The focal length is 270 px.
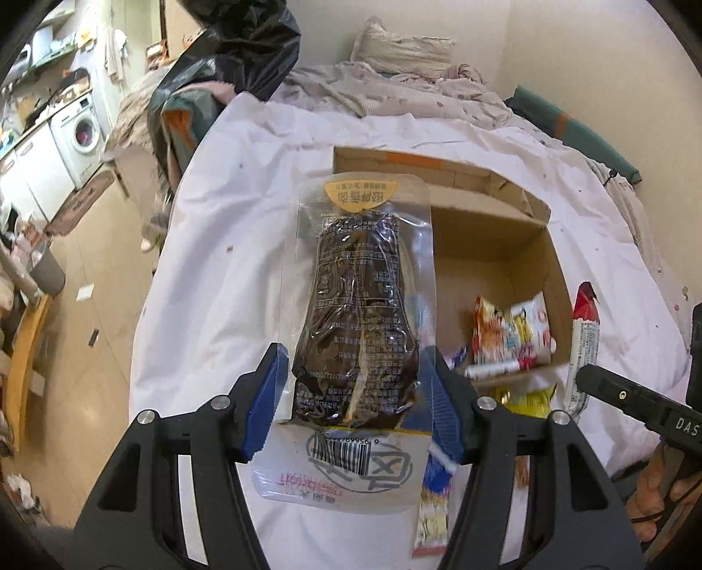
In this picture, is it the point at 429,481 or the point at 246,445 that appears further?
the point at 429,481

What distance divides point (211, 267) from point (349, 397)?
1.059ft

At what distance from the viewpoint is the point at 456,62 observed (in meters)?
1.116

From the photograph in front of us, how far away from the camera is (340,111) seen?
755 millimetres

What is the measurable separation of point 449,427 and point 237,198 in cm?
42.9

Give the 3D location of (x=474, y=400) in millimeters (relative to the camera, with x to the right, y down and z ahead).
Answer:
(39, 38, 74)

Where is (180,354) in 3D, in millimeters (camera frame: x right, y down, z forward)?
(-212, 90, 275)

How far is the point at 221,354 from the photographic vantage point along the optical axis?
28.0 centimetres

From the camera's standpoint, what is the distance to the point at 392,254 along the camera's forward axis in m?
0.106

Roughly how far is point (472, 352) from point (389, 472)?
10.39 inches

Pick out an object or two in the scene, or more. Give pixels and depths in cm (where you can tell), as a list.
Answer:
- black bag (246, 48)
- open cardboard box (533, 246): 31.7 cm

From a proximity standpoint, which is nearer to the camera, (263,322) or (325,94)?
(263,322)

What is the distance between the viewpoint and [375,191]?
11.4 cm

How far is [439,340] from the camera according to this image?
31.0cm

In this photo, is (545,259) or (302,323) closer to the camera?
(302,323)

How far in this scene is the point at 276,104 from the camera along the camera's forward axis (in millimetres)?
519

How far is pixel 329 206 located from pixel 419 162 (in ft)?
1.174

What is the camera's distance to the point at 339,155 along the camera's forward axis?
1.290 ft
